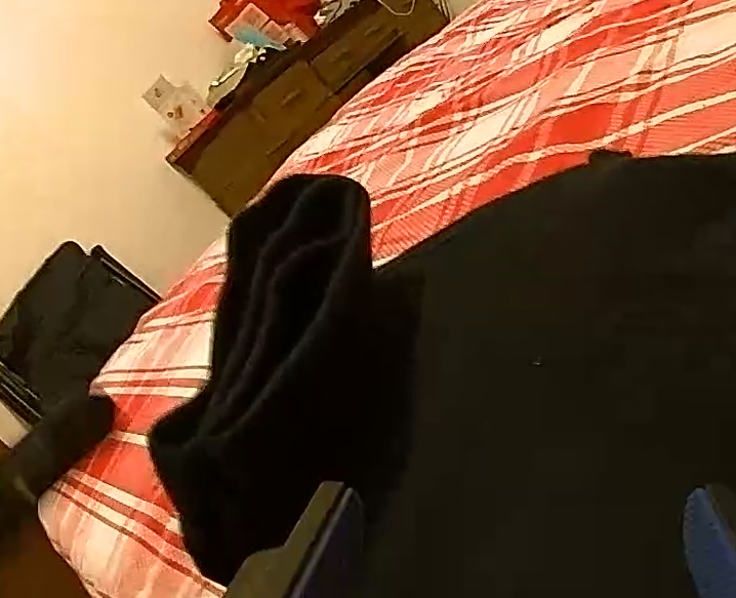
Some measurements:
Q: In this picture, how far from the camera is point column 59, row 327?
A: 190.9 centimeters
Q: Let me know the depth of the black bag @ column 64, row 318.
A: 192.7 centimeters
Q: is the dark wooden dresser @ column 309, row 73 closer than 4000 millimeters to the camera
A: Yes
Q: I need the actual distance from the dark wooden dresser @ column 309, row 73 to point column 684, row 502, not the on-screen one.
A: 216.8 centimeters
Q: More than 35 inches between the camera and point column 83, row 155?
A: Yes
